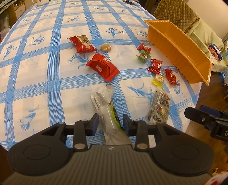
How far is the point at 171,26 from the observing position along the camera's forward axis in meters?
0.349

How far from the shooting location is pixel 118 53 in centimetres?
25.6

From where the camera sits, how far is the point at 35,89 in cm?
17.2

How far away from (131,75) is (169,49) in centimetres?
15.9

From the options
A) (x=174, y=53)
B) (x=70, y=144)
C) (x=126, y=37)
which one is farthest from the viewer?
(x=126, y=37)

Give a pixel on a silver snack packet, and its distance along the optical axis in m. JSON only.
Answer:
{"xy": [106, 105], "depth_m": 0.161}

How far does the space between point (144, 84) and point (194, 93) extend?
0.190 meters

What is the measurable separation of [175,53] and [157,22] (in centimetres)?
14.3

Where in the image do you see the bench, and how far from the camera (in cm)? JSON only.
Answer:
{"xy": [42, 68], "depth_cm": 19.6}

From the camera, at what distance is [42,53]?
21.4 cm

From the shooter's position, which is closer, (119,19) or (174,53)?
(174,53)

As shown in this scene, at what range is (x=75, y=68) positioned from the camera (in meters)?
0.211

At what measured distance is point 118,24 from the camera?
333 millimetres

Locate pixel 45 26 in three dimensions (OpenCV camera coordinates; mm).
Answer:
(-228, -220, 269)

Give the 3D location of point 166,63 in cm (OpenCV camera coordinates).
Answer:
(16.7, -8.0, 28.2)

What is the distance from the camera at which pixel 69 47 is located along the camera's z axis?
0.236 m

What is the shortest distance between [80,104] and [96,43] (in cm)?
17.0

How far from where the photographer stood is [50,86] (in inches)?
7.17

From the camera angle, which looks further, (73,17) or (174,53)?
(73,17)
